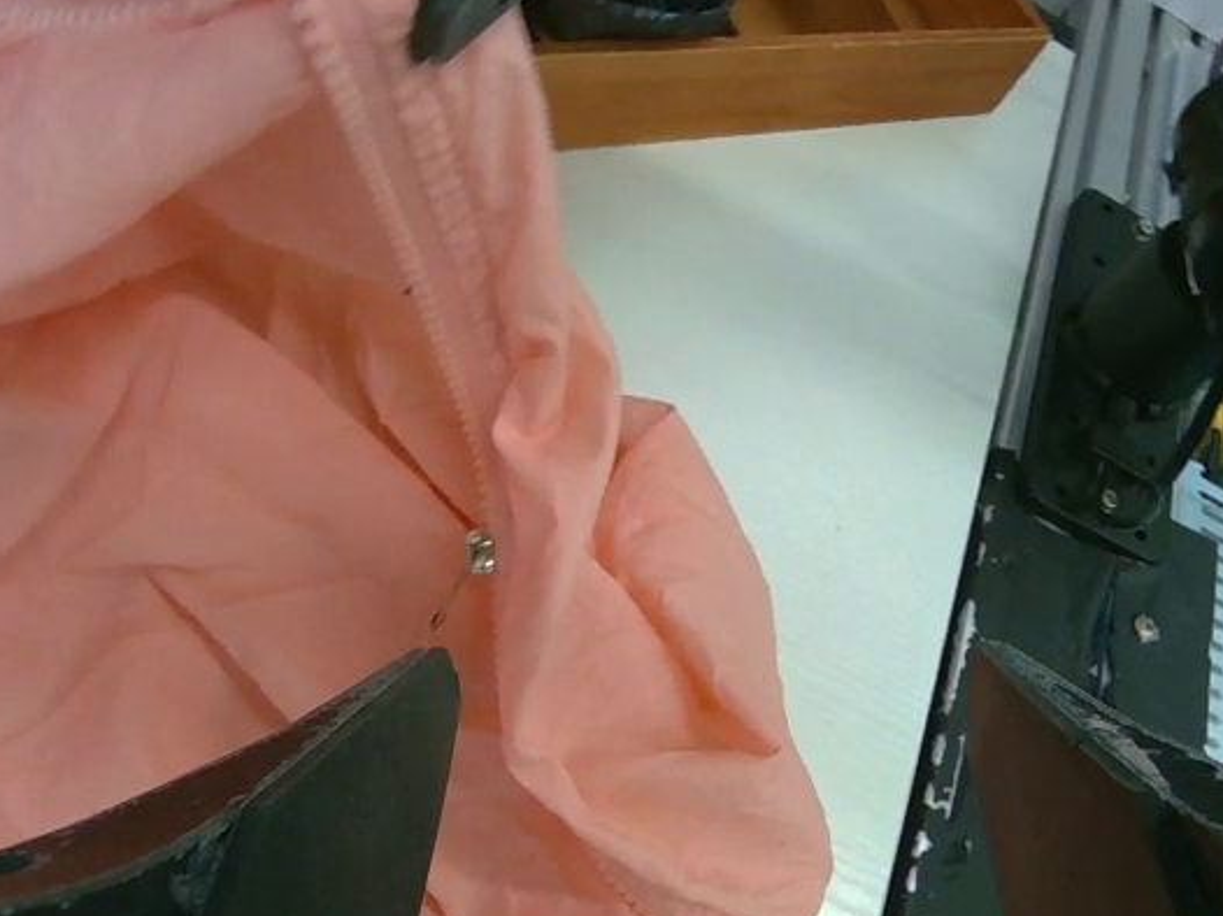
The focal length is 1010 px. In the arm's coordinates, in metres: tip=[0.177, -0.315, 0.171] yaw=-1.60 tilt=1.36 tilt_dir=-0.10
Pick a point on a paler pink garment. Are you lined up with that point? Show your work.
Paler pink garment: pixel (168, 352)
Where the gripper would land if it went straight down: (571, 809)
Gap right in the image ≈ -0.111 m
Gap up in the image ≈ 0.110 m
Image right, in the arm's axes = (cos(yaw), sin(yaw)) = (cos(-1.60), sin(-1.60)) = (-0.029, -1.000)
Image up, in the arm's axes = (-sin(yaw), cos(yaw)) = (1.000, -0.029)
Move = gap right × image right + gap up × image up = -0.111 × (-0.029, -1.000) + 0.110 × (1.000, -0.029) = (0.113, 0.108) m
Goal = tip + move = (0.177, -0.315) + (0.113, 0.108) = (0.290, -0.207) m
Distance to move = √(0.113² + 0.108²) = 0.156 m
Lined up (within 0.02 m)? 0.156 ≥ 0.02, so no
